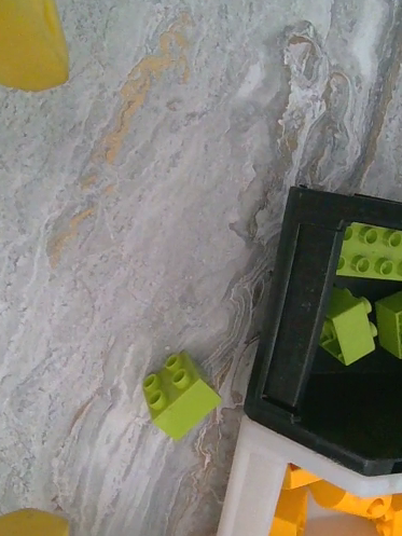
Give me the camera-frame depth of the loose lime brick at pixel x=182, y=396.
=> 0.201 m
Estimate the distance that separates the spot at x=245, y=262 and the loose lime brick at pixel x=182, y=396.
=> 0.077 m
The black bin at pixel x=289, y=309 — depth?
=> 0.200 m
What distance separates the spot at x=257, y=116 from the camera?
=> 0.207 m
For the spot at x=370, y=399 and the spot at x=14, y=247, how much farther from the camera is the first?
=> 0.047 m
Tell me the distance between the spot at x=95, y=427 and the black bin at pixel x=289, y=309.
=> 0.124 m
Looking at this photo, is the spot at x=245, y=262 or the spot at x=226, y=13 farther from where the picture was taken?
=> the spot at x=245, y=262
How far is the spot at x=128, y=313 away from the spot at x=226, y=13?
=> 0.145 m
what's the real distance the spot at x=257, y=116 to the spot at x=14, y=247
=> 0.129 m
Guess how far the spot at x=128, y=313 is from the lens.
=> 0.215 m
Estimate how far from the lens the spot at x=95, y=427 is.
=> 0.228 m
